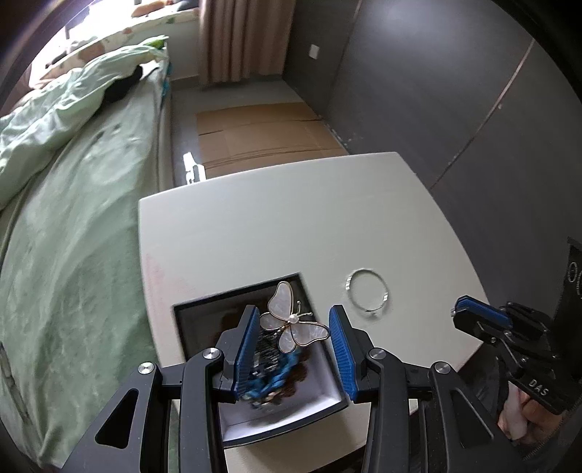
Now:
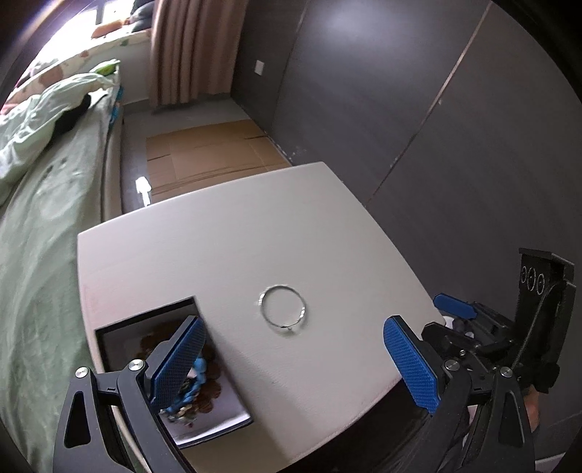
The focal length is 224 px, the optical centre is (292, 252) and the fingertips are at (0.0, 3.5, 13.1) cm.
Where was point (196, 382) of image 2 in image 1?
[288, 364]
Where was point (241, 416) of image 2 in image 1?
[329, 399]
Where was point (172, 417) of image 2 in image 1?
[257, 403]
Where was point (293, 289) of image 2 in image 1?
[377, 274]
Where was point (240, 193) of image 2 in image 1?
[310, 174]
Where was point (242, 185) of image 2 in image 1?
[311, 167]
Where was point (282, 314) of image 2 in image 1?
[367, 298]
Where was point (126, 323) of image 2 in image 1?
[209, 300]
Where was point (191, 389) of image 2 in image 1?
[281, 372]
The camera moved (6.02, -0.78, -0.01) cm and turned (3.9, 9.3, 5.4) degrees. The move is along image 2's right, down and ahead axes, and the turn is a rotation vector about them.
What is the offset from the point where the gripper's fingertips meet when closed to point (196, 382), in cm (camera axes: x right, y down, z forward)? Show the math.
Match in image 1: (288, 364)
Lens distortion: too large to triangulate
Depth ≈ 15.3 cm
Right of the camera ≈ -8.0 cm
Down from the camera ≈ 10.9 cm
Offset = (right, down, depth) − fingertips = (-8.0, 10.9, 15.3) − (0.0, 3.5, 13.1) = (-8.0, 7.4, 2.2) cm
Would closing now pinch that exact spot? no
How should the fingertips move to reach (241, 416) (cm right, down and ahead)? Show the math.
Match in image 1: (329, 399)
Lens distortion: too large to triangulate
Depth ≈ 16.1 cm
Right of the camera ≈ -4.6 cm
Down from the camera ≈ 15.0 cm
Offset = (right, down, depth) − fingertips = (-4.6, 15.0, 16.1) − (0.0, 3.5, 13.1) = (-4.6, 11.5, 3.0) cm
Would closing now pinch that exact spot? no
